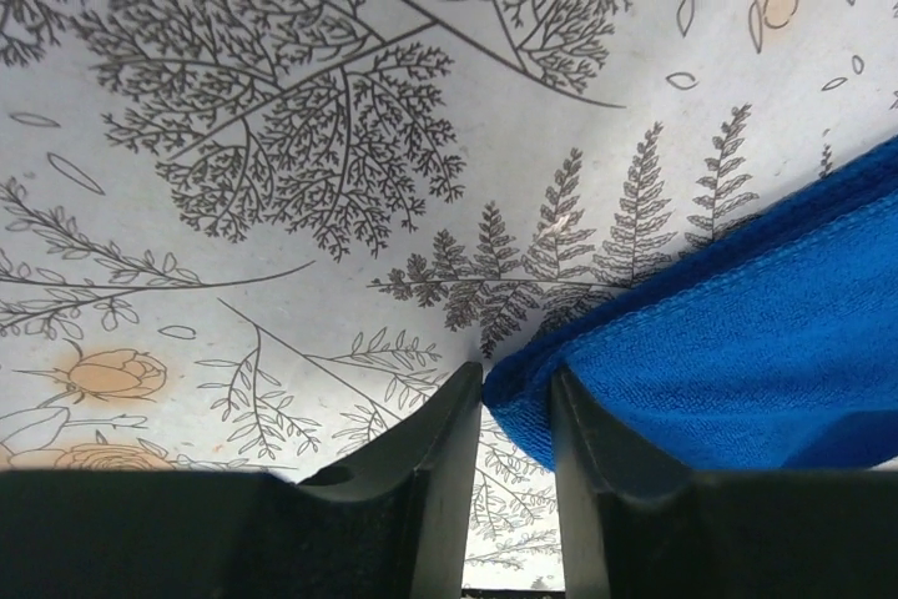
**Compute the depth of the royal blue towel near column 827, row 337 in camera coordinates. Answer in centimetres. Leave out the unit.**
15.5

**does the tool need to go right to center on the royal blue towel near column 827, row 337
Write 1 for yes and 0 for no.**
1

